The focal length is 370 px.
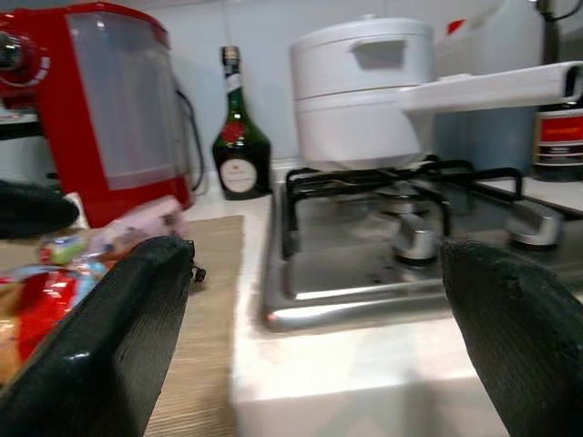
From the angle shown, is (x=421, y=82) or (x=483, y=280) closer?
(x=483, y=280)

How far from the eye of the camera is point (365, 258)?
0.243 meters

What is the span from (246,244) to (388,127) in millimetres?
213

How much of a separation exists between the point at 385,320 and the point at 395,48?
1.074 feet

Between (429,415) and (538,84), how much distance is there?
0.282m

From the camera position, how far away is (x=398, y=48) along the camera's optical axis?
0.405m

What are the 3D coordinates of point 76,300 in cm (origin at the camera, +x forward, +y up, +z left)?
(16.8, -4.0, 9.8)

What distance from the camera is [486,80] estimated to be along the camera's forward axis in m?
0.342

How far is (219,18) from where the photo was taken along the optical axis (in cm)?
60.1

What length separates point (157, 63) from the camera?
0.501 metres

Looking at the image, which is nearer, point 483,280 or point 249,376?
point 483,280

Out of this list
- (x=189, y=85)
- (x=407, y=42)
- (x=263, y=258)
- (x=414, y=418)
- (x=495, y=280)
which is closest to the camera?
(x=495, y=280)

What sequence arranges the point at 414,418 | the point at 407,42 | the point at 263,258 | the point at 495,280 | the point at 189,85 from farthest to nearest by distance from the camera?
the point at 189,85
the point at 407,42
the point at 263,258
the point at 414,418
the point at 495,280

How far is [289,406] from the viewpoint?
15.4 cm

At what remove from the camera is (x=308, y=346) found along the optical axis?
0.580 ft

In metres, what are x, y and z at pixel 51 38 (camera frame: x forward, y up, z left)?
(0.422, 0.200, 0.273)

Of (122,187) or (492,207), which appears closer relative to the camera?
(492,207)

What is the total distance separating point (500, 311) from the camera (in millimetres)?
74

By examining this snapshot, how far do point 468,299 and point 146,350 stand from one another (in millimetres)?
72

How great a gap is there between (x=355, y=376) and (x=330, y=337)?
0.028 m

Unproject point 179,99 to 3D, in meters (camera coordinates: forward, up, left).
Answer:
(0.612, 0.189, 0.184)

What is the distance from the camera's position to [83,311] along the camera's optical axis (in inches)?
2.45

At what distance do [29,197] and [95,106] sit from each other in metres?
0.327
